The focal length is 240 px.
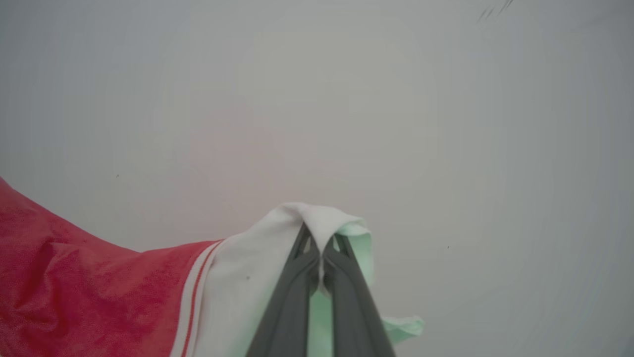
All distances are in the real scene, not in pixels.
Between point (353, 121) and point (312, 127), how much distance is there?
0.201 ft

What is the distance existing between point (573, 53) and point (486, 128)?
0.450 ft

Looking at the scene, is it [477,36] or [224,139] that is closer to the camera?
[477,36]

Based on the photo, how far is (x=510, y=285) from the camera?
1.001ft

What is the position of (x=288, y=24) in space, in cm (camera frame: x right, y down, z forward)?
(-4.2, -23.0, 36.9)

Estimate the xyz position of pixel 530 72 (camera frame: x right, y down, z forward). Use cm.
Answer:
(26.5, -13.0, 29.8)

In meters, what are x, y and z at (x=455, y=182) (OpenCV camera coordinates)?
(0.181, 0.007, 0.321)

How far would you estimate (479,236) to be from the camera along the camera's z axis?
0.32 metres

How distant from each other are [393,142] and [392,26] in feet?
0.53

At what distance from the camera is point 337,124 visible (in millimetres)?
355

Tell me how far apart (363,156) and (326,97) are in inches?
4.02

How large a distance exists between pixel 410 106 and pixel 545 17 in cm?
19.4

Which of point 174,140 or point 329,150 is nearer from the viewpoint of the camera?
point 329,150

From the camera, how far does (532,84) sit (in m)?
0.30

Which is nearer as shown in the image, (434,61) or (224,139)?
(434,61)

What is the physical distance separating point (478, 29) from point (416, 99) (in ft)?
0.38

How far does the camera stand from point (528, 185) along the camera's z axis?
11.77 inches

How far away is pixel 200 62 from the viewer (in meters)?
0.40

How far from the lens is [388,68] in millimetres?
338

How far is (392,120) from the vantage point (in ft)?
1.11

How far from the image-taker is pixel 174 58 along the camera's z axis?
0.40 meters
